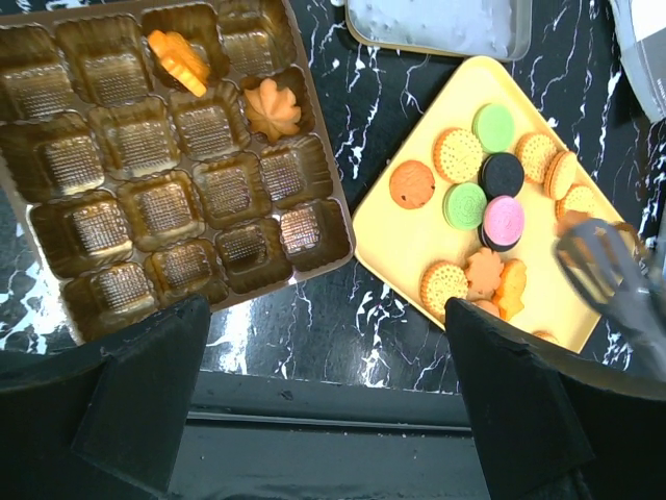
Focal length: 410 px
How far back from the lens is the brown compartment tray @ 94,229?
[A] 0.094 metres
[B] 0.263 metres
[C] 0.133 metres
[D] 0.187 metres
[B]
Work out how much farther the spot at pixel 606,52 lies from the camera than the spot at pixel 31,360 does.
[A] 0.096 metres
[B] 0.150 metres
[B]
How much deeper does the spot at pixel 327,327 sit in the image than the spot at pixel 327,180?
[A] 0.068 metres
[B] 0.112 metres
[A]
Give me the depth of the spot at pixel 435,102.
[A] 0.205 metres
[B] 0.343 metres
[B]
Find the depth of the cookies @ 463,206.
[A] 0.596 metres
[B] 1.575 metres
[C] 0.969 metres
[D] 0.367 metres
[D]
How far away does the spot at pixel 184,382 sit from the point where this was shot?
[A] 0.123 metres
[B] 0.259 metres
[C] 0.545 metres
[A]
